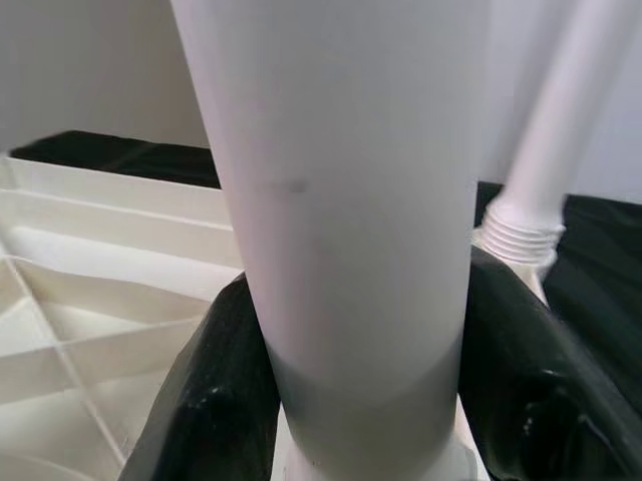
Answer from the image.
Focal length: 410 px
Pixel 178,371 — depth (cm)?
6.1 cm
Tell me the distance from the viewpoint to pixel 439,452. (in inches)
2.9 in
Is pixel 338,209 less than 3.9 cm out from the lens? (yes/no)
no
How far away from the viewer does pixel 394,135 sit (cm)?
5.0 cm
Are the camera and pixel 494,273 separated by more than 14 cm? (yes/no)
no
